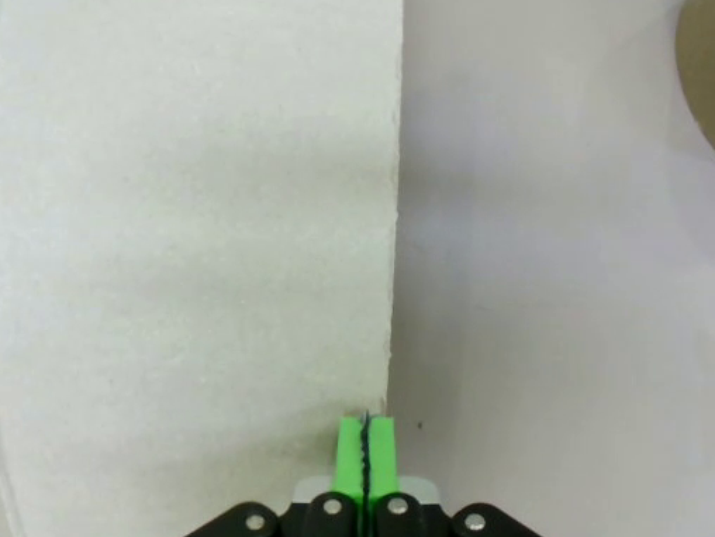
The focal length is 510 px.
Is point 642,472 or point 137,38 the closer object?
point 137,38

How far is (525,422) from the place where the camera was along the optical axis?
0.21 metres

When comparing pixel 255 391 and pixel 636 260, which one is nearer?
pixel 255 391

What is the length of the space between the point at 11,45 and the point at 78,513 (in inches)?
5.22

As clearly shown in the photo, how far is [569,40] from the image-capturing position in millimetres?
197

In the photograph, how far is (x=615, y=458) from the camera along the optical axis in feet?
0.71

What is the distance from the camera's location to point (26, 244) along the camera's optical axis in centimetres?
10.8

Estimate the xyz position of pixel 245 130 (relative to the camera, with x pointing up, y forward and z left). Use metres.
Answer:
(0.035, 0.121, 0.028)

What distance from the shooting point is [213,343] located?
125mm

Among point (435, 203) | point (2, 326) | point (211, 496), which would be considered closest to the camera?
point (2, 326)

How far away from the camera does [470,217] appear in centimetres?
20.6

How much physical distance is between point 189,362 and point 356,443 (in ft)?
0.16

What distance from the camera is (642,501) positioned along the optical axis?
0.716 ft

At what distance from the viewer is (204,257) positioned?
122mm

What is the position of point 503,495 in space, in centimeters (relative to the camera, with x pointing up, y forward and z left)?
(-10.8, 21.8, -7.2)

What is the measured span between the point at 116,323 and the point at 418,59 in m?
0.16

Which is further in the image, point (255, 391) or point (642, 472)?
point (642, 472)

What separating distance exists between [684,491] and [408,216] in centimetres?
21.6

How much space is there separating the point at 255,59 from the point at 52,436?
11.4 cm

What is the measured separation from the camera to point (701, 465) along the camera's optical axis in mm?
216

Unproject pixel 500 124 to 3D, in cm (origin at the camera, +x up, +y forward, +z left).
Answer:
(6.1, 20.2, -6.1)

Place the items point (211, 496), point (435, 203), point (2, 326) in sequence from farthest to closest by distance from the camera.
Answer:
point (435, 203) > point (211, 496) > point (2, 326)

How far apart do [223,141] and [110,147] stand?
0.094ft
